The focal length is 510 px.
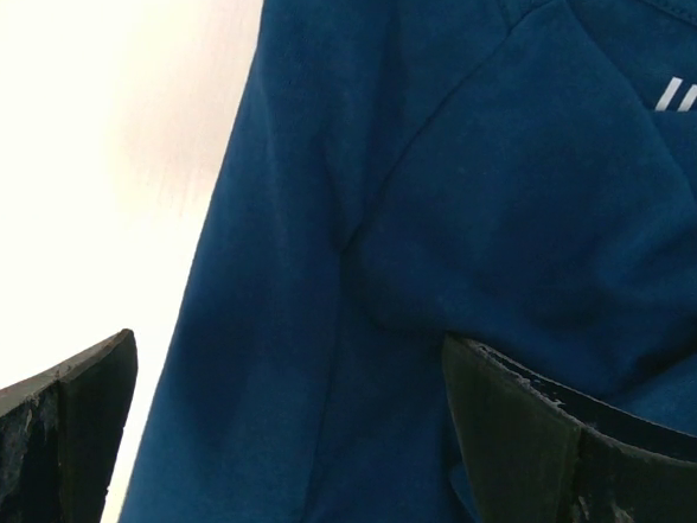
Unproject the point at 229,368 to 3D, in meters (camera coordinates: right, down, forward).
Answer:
(-0.036, 0.032, 0.149)

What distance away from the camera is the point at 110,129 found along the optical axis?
16.6cm

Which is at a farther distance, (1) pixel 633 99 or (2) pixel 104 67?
(2) pixel 104 67

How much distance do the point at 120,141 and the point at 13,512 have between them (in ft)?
0.399

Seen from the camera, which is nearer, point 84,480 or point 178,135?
point 84,480

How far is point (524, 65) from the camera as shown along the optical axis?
136 mm

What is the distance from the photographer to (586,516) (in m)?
0.079

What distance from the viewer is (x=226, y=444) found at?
0.494 ft

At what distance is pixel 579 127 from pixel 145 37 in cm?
13.2

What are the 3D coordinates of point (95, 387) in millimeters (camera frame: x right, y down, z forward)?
(-58, 29, 112)

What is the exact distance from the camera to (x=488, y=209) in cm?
13.9

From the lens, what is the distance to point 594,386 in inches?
5.49

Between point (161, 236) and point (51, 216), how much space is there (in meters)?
0.045

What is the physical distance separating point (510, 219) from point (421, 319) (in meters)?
0.035

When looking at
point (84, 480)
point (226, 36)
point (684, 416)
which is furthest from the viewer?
point (226, 36)

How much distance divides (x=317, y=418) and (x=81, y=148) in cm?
12.0

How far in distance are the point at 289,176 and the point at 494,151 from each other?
54 millimetres

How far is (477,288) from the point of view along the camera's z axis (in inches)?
5.60

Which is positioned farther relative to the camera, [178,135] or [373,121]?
[178,135]

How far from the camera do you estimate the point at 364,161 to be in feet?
0.463

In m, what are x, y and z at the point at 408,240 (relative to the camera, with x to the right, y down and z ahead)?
(0.016, -0.006, 0.143)

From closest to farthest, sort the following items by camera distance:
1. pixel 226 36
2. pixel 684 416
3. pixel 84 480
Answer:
pixel 84 480
pixel 684 416
pixel 226 36

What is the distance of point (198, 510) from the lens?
0.154 m
